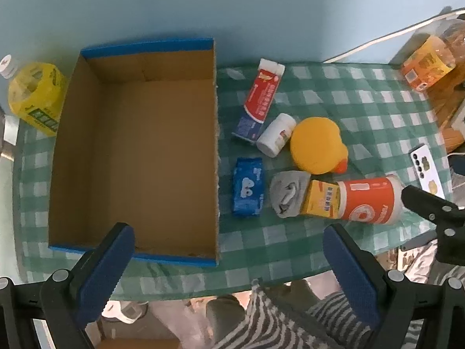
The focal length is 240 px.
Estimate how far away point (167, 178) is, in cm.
35.4
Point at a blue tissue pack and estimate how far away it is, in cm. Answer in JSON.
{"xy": [248, 202], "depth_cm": 33.9}
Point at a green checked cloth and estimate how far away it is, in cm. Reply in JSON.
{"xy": [383, 119], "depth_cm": 40.4}
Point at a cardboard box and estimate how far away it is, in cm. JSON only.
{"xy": [136, 154], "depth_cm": 36.3}
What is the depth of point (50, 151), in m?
0.356
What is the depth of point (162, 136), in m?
0.373
